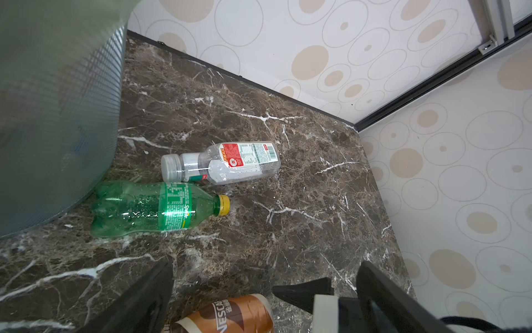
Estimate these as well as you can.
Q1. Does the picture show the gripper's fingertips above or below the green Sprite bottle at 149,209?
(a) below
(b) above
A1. a

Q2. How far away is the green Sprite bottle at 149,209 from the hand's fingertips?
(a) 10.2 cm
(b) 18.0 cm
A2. b

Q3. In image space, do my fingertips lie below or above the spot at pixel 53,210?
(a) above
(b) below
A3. b

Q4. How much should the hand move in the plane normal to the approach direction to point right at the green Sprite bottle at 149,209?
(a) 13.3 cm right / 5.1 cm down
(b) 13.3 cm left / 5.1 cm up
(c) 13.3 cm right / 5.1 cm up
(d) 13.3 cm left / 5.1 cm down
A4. d

